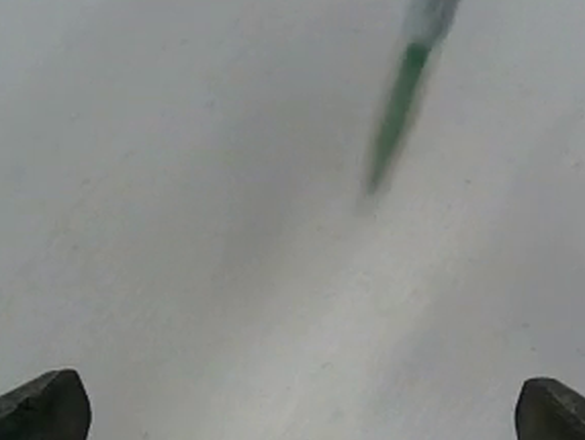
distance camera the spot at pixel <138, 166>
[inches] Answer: 14.6 inches
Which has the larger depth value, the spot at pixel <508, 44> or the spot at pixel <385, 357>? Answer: the spot at pixel <508, 44>
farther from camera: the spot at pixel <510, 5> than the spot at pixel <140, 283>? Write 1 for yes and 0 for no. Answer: 1
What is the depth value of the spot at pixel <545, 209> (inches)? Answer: 13.8 inches
